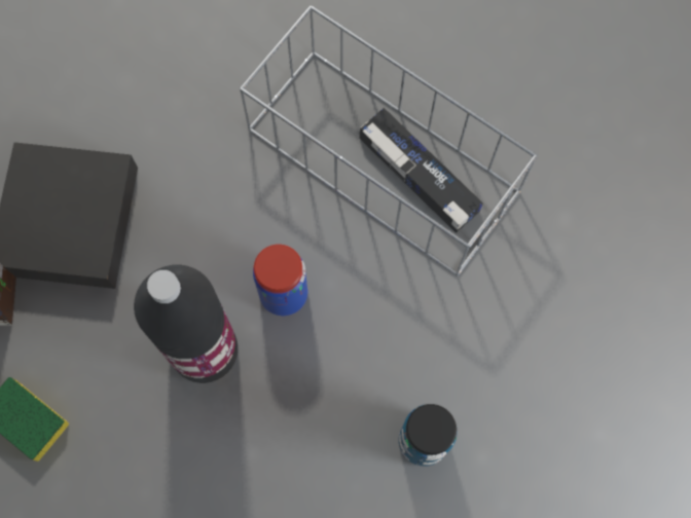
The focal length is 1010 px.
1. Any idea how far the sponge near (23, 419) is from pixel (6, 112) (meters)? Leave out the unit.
0.43
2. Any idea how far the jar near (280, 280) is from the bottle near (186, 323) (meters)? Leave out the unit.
0.18
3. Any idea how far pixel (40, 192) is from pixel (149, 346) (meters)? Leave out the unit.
0.24
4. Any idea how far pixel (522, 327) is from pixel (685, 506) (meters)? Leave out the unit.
0.29
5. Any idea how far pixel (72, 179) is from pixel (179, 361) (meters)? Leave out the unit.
0.32
